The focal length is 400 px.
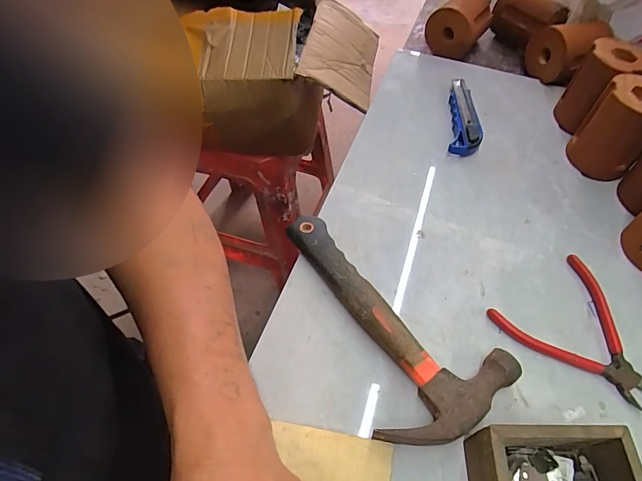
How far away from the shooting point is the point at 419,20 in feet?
2.313

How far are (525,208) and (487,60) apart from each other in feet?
1.053

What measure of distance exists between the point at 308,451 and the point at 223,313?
12.9cm

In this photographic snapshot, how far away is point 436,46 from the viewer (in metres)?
0.625

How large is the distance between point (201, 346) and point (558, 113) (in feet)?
1.826

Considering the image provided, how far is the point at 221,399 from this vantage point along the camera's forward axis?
0.781 ft

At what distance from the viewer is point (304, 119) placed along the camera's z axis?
72.8 centimetres

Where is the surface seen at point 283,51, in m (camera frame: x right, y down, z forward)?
(-0.063, -0.324, 0.701)

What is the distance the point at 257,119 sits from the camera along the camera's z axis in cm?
74.3

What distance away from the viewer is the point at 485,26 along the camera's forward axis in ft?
2.106

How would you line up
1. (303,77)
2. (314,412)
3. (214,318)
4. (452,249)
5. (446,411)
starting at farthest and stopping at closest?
(303,77), (452,249), (314,412), (446,411), (214,318)

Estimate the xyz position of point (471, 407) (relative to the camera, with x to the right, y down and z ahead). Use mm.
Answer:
(118, 131, 306)

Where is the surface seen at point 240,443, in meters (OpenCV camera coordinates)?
(-0.044, 0.112, 0.227)

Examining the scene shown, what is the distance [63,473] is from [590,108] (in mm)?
597

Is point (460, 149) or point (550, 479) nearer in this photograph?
point (550, 479)

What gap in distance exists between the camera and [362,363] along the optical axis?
1.156 ft

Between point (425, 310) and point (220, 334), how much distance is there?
0.652ft

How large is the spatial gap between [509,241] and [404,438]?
9.50 inches

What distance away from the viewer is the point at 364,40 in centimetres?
85.8

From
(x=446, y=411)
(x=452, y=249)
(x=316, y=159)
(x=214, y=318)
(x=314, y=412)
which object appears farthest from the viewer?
(x=316, y=159)

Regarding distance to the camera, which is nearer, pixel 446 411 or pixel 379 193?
pixel 446 411

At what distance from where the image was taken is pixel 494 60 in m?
0.638

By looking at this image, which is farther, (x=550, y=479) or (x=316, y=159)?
(x=316, y=159)
